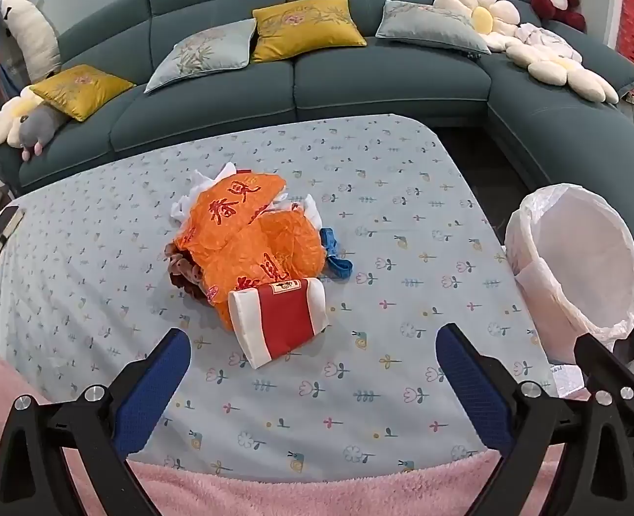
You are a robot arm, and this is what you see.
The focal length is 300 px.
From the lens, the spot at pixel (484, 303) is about 11.6 inches away.
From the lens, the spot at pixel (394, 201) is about 15.7 inches away.
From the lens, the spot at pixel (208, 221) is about 11.2 inches away.
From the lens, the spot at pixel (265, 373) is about 11.0 inches away.
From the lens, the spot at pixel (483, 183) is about 40.4 inches away.
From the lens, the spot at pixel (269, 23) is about 37.2 inches away.
